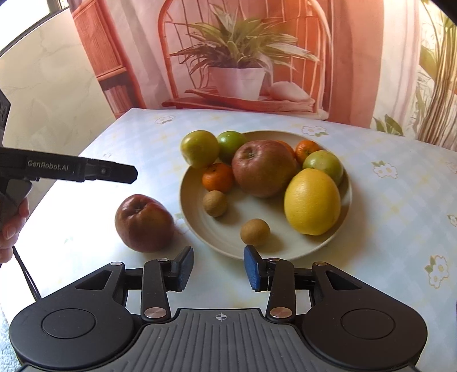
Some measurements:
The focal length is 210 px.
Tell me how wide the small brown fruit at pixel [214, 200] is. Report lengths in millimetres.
approximately 26 millimetres
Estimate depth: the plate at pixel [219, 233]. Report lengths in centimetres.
approximately 22.3 centimetres
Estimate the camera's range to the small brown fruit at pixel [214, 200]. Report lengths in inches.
approximately 8.8 inches
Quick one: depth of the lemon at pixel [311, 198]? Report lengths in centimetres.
approximately 17.2 centimetres
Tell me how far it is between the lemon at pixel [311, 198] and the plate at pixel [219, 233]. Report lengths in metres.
approximately 0.101 metres
